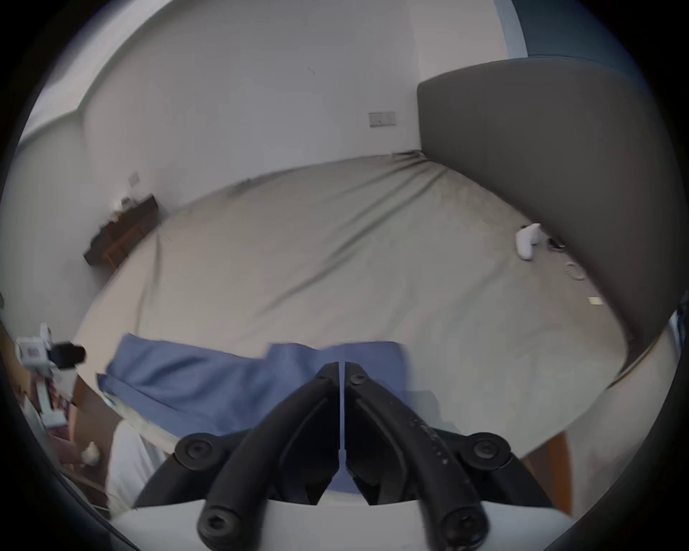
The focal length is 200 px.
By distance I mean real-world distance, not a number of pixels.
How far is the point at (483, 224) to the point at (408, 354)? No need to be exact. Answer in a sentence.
The distance of the point at (483, 224) from the point at (408, 354) is about 44 cm.
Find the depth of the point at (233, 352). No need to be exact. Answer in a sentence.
The point at (233, 352) appears at a camera distance of 31 cm.
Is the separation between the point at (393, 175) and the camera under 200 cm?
yes
